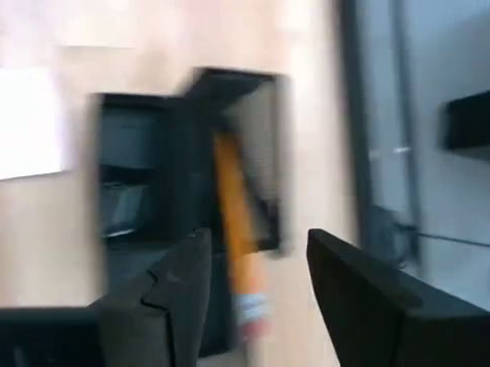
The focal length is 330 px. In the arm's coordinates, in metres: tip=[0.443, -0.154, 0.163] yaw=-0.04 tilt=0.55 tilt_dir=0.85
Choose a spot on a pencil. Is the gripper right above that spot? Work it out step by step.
Pencil: at (236, 229)
Spot straight below the gripper: (170, 220)
Offset right in the picture ≈ 0.024 m
Offset up in the picture ≈ -0.003 m
Picture right, in the arm's axes = (cos(yaw), sin(yaw)) = (cos(-0.04), sin(-0.04)) = (0.999, -0.040)
Picture up, in the arm's axes = (-sin(yaw), cos(yaw)) = (0.040, 0.999)
Move = offset right × picture right + offset up × picture up = 0.024 × (0.999, -0.040) + (-0.003) × (0.040, 0.999) = (0.024, -0.004) m
Goal = tip + move = (0.443, -0.154) + (0.024, -0.004) = (0.467, -0.158) m
Distance to move = √(0.024² + (-0.004)²) = 0.024 m
Lined up (within 0.02 m)? 0.024 ≥ 0.02, so no
